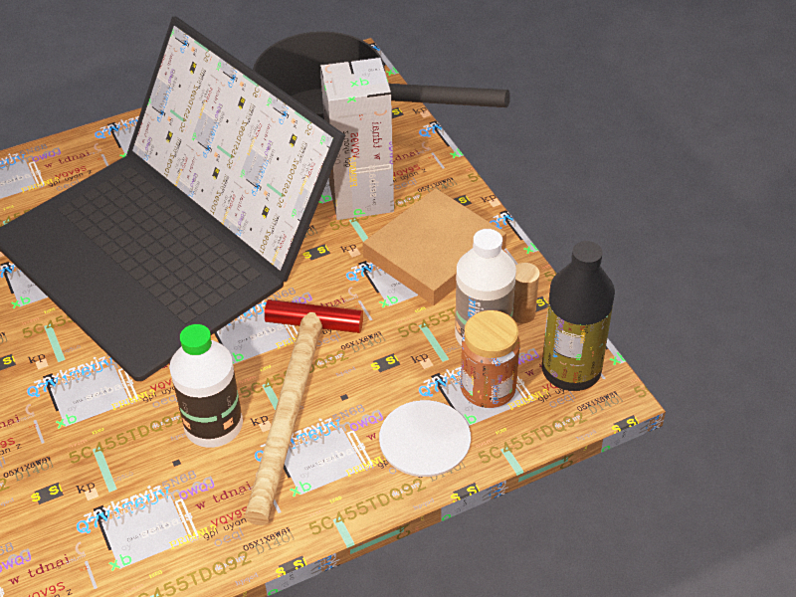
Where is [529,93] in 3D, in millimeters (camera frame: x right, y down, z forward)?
(332, -518, 3188)

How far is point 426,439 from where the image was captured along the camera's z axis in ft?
4.394

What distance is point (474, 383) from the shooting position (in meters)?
1.340

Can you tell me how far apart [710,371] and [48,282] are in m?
1.522

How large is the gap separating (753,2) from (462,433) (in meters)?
2.461

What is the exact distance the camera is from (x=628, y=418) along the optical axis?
135.8cm

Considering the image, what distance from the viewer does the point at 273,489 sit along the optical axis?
128.1 centimetres

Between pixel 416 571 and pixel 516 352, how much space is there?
3.488 feet

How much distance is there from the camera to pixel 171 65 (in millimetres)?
1574

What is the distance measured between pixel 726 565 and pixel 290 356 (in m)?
1.190

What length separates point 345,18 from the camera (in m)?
3.414

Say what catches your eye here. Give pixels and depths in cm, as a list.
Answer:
- cylinder (525,293): 141.2 cm
- box (427,245): 149.9 cm

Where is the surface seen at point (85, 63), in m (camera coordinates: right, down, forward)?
(-0.816, -0.614, 3.301)

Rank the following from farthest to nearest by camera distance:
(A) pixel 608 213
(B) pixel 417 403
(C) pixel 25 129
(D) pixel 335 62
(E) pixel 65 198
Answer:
(C) pixel 25 129, (A) pixel 608 213, (D) pixel 335 62, (E) pixel 65 198, (B) pixel 417 403

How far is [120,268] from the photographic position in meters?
1.504

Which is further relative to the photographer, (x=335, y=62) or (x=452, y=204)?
(x=335, y=62)

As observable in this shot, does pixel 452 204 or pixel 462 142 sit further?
pixel 462 142

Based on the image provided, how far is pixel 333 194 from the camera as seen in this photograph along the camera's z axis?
1559 mm
